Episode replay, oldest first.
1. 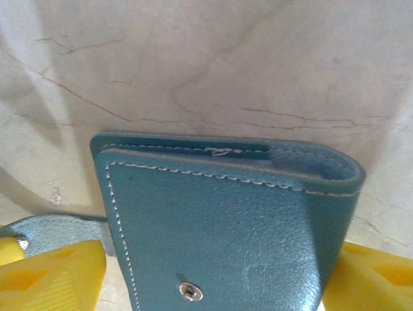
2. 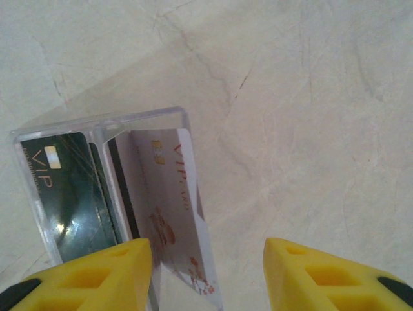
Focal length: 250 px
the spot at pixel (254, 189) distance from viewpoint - 19.3 centimetres
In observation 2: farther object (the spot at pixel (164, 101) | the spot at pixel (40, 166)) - The spot at pixel (164, 101)
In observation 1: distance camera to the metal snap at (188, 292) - 9.0 centimetres
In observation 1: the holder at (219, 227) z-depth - 7.1 centimetres
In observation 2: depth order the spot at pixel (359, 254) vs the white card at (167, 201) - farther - The spot at pixel (359, 254)
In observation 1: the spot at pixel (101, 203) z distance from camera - 10.3 centimetres
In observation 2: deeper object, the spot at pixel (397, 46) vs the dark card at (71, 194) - The spot at pixel (397, 46)
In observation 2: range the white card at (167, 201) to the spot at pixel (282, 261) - 6.7 centimetres
